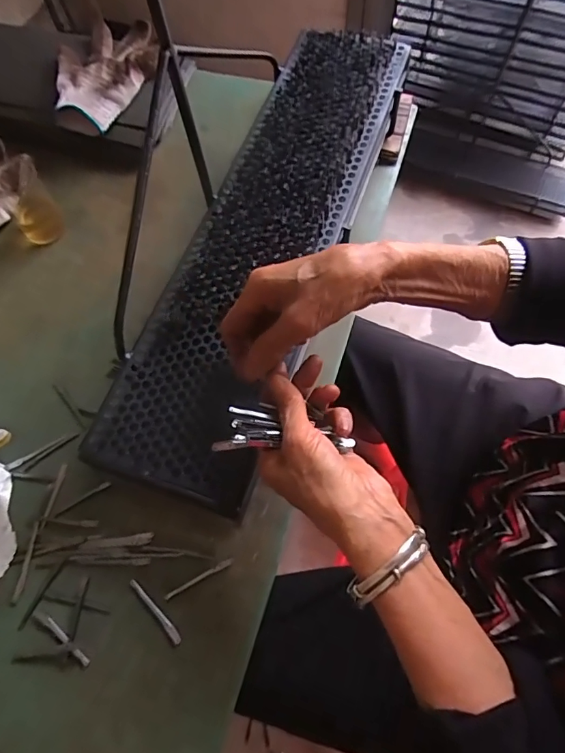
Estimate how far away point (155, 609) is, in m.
0.385
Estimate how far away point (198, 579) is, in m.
0.411
